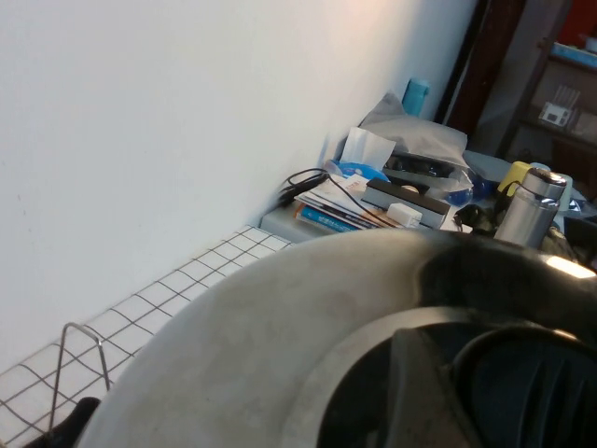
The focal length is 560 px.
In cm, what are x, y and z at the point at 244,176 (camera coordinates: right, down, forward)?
(-9.7, -8.7, 98.1)

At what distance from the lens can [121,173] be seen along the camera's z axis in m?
0.657

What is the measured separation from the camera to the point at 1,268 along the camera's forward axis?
0.542 meters

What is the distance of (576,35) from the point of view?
2427mm

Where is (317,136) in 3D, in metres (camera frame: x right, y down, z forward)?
(0.039, -0.199, 1.242)

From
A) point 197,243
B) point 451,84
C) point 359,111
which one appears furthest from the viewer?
point 451,84

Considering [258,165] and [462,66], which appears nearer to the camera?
[258,165]

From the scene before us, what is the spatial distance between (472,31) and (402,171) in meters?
1.282

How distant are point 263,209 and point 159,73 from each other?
0.506 metres

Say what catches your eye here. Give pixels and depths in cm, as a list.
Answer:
- steel flask (527, 206): 97.7 cm
- rack (71, 325): 68.7 cm

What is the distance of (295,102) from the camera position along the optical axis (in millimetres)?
1053

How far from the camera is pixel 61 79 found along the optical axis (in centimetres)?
51.9

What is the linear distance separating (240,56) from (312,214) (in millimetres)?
419

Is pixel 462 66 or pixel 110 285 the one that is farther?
pixel 462 66

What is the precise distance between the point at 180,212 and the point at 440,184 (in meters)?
0.881

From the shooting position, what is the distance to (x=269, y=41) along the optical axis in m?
0.869

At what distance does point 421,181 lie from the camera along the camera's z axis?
4.931ft

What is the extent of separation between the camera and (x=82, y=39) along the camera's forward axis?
524mm
